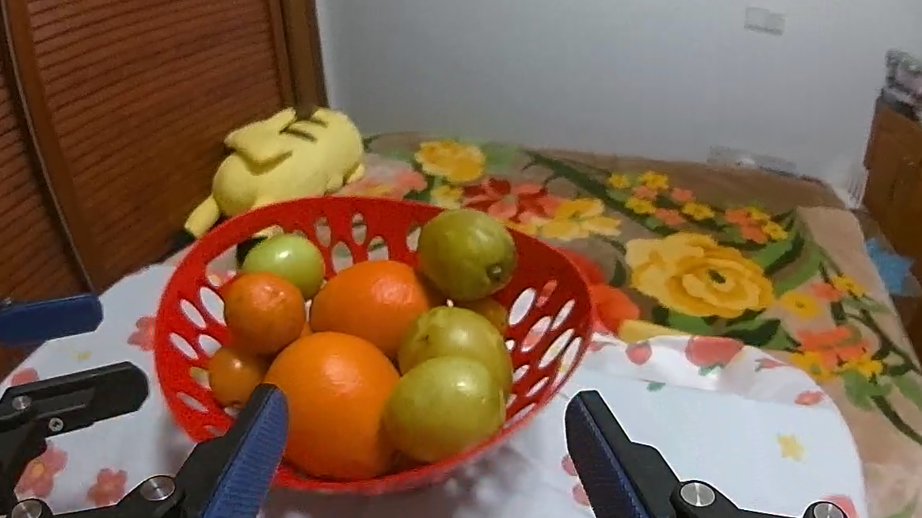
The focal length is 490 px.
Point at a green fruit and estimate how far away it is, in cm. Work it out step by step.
Pixel: (466, 253)
Edges: (434, 217), (498, 290)
Span in the image = √((498 − 434)² + (290 − 217)²) = 97 px
Real span ≈ 5.8 cm
Depth = focal length × real span / span in the image = 490 × 5.8 / 97 = 29.3 cm
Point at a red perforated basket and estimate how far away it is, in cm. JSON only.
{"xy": [179, 326], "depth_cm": 25.7}
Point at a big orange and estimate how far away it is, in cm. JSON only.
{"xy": [333, 401], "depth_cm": 22.2}
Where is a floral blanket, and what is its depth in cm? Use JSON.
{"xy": [702, 247], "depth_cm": 91.2}
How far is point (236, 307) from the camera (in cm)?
25.0
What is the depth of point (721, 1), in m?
1.41
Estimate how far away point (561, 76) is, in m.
1.85
